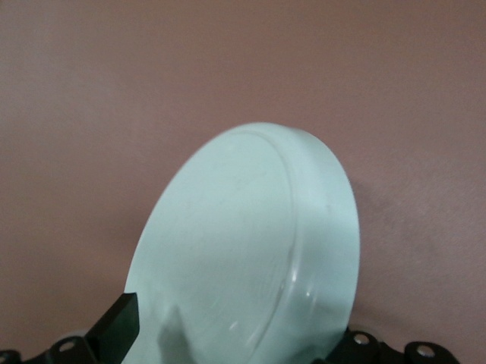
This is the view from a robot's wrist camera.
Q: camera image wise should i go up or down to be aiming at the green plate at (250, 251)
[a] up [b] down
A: [a] up
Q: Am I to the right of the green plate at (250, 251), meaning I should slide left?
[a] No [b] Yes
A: [a] No
